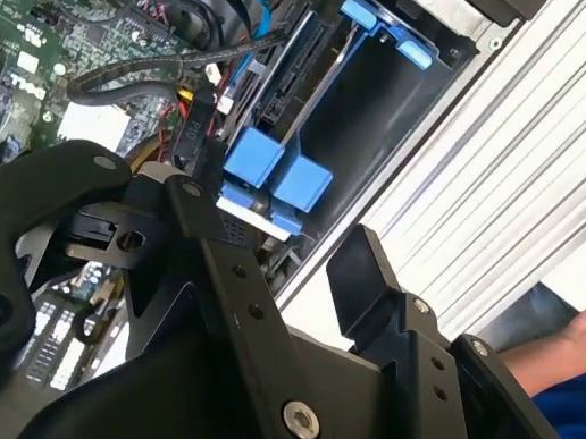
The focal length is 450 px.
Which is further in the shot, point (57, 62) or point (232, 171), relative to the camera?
point (57, 62)

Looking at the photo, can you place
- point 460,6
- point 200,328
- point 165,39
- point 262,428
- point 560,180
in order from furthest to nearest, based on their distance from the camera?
point 560,180, point 165,39, point 460,6, point 200,328, point 262,428

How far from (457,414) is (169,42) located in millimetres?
311

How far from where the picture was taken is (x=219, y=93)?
0.28 metres

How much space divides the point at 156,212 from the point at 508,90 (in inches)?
13.42

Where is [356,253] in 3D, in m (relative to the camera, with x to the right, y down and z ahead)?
(0.021, 0.012, 0.154)

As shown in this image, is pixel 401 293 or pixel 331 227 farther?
pixel 331 227

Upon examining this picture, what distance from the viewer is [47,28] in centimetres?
31.2

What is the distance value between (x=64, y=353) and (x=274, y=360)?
0.41 meters

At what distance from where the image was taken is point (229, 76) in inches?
10.80

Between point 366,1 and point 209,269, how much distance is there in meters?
0.15

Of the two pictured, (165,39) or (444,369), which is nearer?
(444,369)

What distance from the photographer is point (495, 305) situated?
0.48 meters

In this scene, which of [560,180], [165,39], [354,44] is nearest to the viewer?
[354,44]

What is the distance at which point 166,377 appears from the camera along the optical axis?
7.0 cm

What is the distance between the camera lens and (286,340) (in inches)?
3.13

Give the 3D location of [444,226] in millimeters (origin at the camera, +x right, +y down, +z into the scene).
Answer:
(142, 6, 429)

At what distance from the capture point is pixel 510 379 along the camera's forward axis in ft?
0.36

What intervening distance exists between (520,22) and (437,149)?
0.21 meters

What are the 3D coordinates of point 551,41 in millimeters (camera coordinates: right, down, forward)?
(194, -134, 343)

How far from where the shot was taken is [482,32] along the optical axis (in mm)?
184

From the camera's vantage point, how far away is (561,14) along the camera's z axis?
0.33m

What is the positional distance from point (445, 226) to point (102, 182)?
1.253 feet
